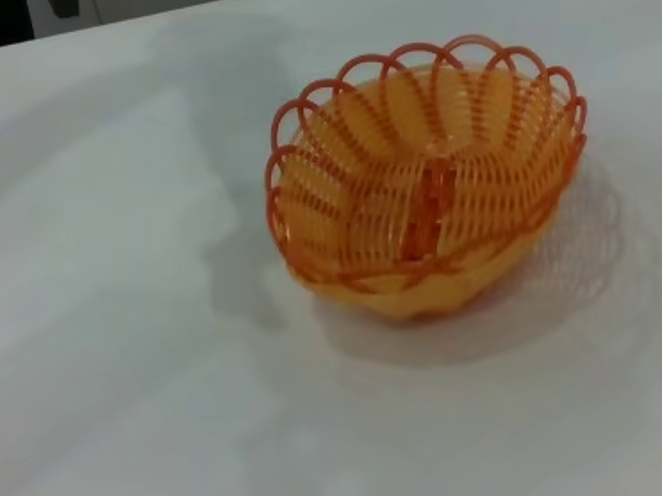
Q: Depth-wise, the spot at pixel (473, 445) or the spot at pixel (229, 99): which comes first? Use a full sentence.
A: The nearer to the camera, of the spot at pixel (473, 445) and the spot at pixel (229, 99), is the spot at pixel (473, 445).
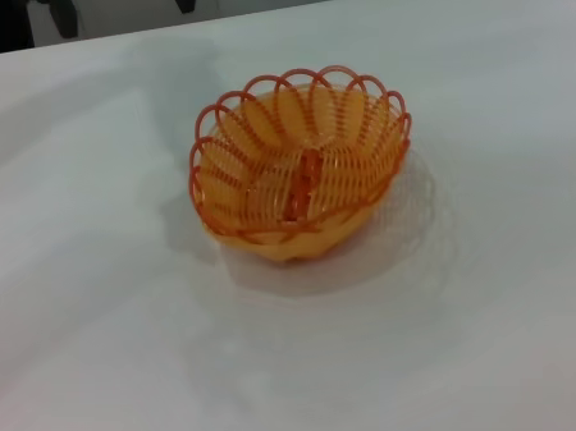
Q: Depth-wise, the spot at pixel (375, 329) or the spot at pixel (151, 1): which comes first? Use a full sentence.
A: The nearer to the camera, of the spot at pixel (375, 329) and the spot at pixel (151, 1), is the spot at pixel (375, 329).
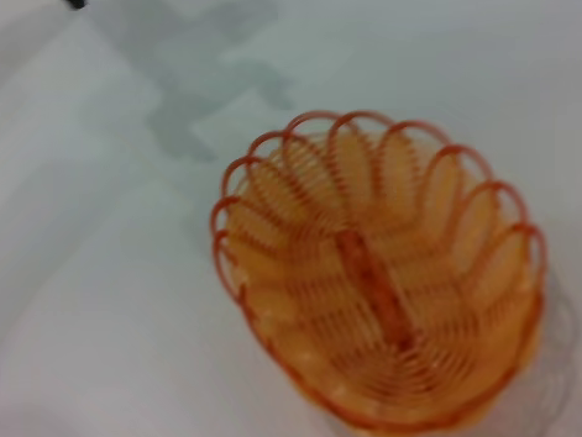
Q: Depth-wise, the spot at pixel (182, 383) or the spot at pixel (312, 84): which comes first? Use a full sentence.
A: The nearer to the camera, of the spot at pixel (182, 383) and the spot at pixel (312, 84), is the spot at pixel (182, 383).
